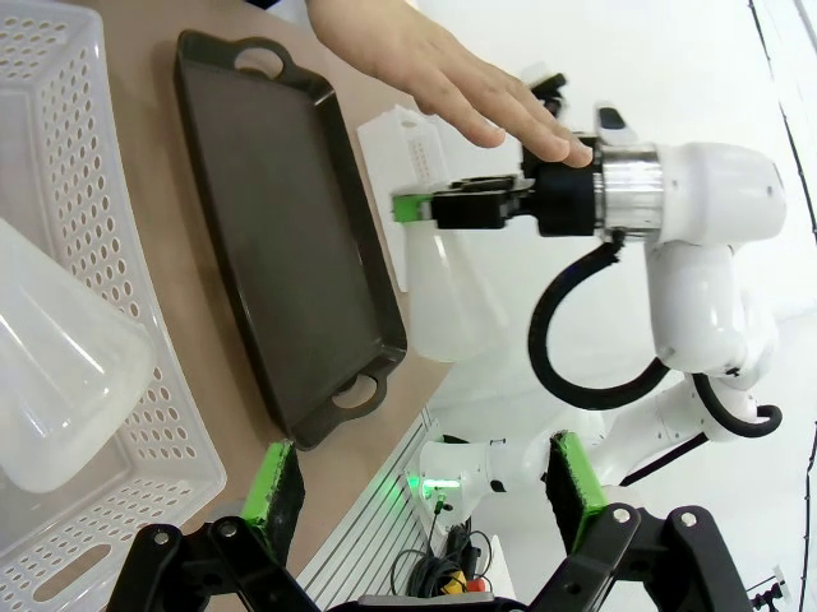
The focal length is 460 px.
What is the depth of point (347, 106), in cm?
66.7
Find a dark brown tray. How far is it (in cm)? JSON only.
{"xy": [294, 235], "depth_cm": 46.9}
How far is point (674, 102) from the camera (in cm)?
123.4
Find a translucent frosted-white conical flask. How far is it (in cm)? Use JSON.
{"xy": [455, 315], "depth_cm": 43.5}
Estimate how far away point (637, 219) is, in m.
0.350
